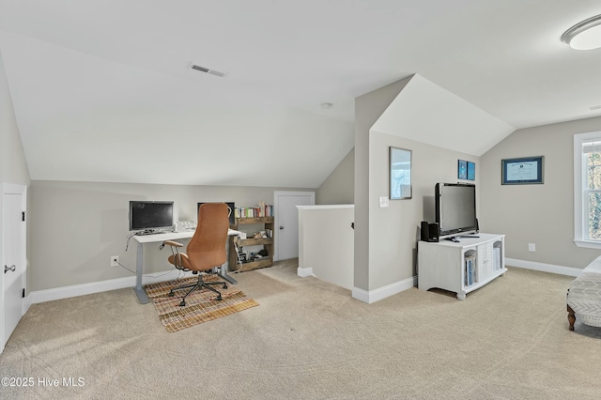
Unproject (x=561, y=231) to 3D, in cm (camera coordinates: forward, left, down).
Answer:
(424, -393, 47)

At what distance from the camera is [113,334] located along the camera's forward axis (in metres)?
2.40

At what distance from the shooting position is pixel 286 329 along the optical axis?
98.8 inches

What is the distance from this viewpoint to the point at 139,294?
330 cm

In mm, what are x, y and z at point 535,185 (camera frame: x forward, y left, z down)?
(4484, -3747, -232)

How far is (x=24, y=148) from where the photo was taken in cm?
286

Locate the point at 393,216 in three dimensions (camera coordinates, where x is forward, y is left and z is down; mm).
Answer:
(3391, -1125, 198)

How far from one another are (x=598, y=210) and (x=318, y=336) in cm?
449

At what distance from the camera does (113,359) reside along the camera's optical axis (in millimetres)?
2047

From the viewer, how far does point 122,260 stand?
3.60m

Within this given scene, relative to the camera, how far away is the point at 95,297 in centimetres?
326

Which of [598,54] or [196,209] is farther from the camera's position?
[196,209]

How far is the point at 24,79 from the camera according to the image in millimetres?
2332

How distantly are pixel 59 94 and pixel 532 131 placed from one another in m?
6.22

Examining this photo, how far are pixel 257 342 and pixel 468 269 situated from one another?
262 centimetres

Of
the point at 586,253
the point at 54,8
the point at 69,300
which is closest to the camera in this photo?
the point at 54,8

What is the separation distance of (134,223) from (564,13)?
14.5 feet

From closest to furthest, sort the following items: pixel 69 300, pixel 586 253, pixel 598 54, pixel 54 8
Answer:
1. pixel 54 8
2. pixel 598 54
3. pixel 69 300
4. pixel 586 253

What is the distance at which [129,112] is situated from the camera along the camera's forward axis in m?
2.90

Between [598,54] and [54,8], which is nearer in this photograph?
[54,8]

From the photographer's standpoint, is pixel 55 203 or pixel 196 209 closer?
pixel 55 203

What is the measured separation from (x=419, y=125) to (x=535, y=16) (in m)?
1.65

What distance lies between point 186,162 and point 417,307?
10.9ft
